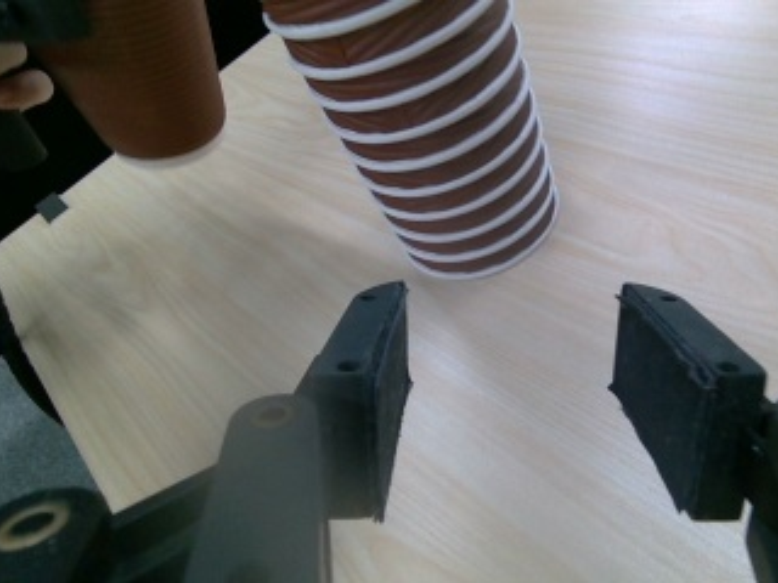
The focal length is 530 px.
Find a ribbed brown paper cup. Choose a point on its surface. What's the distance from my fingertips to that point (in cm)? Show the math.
Where the fingertips would meet: at (507, 321), depth ≈ 11.2 cm
Ribbed brown paper cup: at (414, 71), depth ≈ 17.7 cm
Forward = object depth - fingertip depth = 17.7 - 11.2 = 6.5 cm
Right of the fingertips ≈ -2.6 cm
Down from the fingertips ≈ -8.0 cm
Total distance = sqrt(forward^2 + right^2 + down^2) = sqrt(6.5^2 + (-2.6)^2 + (-8.0)^2) = 10.6 cm
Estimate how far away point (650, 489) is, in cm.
18.0
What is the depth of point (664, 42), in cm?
33.0
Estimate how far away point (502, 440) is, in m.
0.206
